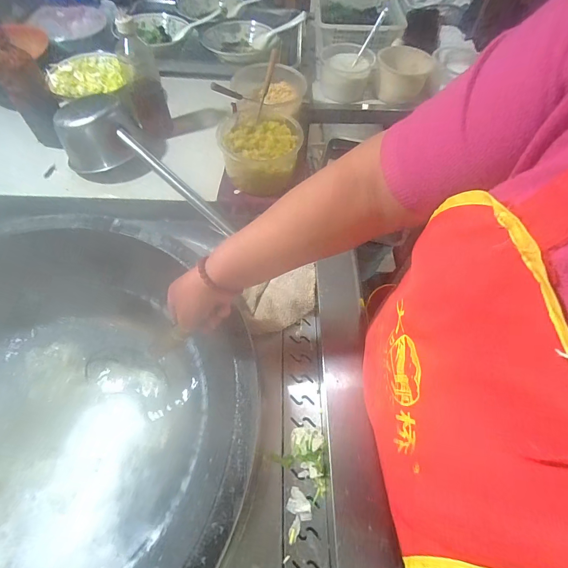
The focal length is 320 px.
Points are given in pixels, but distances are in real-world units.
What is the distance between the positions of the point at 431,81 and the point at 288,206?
0.691m

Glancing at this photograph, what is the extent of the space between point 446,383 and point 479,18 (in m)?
1.244

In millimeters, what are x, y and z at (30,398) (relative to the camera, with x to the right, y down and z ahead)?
(-463, 208, 589)

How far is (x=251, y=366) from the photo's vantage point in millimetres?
461

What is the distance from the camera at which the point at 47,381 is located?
596 millimetres

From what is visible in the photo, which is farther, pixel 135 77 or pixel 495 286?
pixel 135 77

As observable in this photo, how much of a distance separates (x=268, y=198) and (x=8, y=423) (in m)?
0.613

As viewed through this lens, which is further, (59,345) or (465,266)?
(59,345)

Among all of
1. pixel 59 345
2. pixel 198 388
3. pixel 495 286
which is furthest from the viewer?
pixel 59 345

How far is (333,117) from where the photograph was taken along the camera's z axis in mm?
833

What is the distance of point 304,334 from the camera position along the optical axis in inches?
21.91

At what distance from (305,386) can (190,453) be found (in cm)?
20.8

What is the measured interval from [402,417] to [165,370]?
1.447 feet

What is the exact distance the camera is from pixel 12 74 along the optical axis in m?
0.563

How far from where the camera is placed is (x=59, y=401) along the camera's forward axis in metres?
0.568

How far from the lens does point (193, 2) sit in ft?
3.098

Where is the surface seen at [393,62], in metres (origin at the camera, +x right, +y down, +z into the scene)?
(0.261, -0.530, 0.776)

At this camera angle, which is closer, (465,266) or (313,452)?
(465,266)

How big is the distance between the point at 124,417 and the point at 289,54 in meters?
1.045

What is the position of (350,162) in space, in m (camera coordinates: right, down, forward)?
(0.066, -0.121, 0.322)

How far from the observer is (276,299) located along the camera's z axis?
55.4 centimetres

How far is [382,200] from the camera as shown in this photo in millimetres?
312

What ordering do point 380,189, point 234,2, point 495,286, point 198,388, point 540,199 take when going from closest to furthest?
1. point 540,199
2. point 495,286
3. point 380,189
4. point 198,388
5. point 234,2
